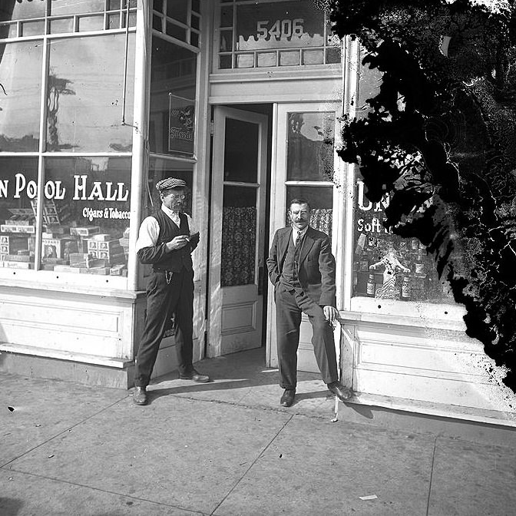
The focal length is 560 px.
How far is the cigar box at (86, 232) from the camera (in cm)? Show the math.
Edge pixels: (70, 232), (99, 231)
Actual size: about 27.6 cm
Size in pixels = sqrt((99 - 70)^2 + (232 - 231)^2) = 29 px
Depth = focal length * actual size / size in pixels = 560 * 27.6 / 29 = 533.0 cm
